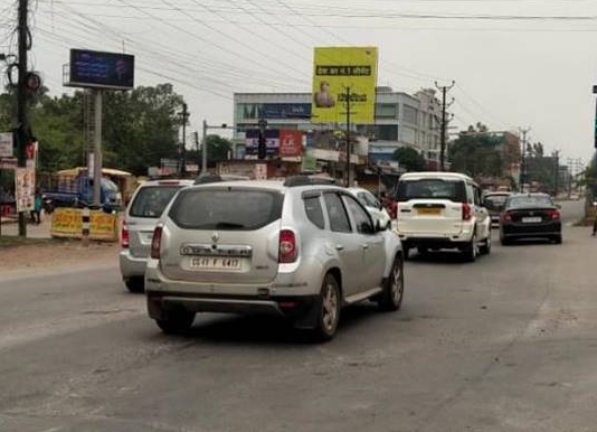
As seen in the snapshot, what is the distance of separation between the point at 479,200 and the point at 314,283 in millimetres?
12860

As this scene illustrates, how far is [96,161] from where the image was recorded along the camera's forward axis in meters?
30.4

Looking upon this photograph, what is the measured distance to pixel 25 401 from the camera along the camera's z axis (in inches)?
265

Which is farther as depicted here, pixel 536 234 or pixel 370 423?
pixel 536 234

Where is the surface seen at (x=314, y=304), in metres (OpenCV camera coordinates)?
(0.16, 0.88, 8.89)

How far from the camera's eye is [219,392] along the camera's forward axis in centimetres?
703

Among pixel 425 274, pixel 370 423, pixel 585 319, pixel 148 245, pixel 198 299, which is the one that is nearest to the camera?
pixel 370 423

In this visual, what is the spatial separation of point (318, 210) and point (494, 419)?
3914 millimetres

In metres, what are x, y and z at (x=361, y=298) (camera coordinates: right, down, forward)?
(0.74, 0.96, 10.47)

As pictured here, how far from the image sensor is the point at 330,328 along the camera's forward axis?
9296 millimetres

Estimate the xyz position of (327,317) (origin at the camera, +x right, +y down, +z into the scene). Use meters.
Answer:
(0.29, 1.04, 9.24)

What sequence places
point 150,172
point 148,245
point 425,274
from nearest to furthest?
point 148,245, point 425,274, point 150,172

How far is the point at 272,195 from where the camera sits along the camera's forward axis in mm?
9106

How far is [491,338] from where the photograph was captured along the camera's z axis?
9.53m

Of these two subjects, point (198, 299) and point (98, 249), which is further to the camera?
point (98, 249)

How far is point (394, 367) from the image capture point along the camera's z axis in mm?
8008

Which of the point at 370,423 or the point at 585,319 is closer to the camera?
the point at 370,423

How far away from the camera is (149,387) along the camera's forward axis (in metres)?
7.17

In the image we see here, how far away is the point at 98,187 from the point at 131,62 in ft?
16.6

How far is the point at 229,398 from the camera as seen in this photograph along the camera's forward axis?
680 centimetres

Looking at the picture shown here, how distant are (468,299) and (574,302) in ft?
4.90

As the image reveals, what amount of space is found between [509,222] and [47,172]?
3755 cm

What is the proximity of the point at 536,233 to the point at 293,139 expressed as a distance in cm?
5087
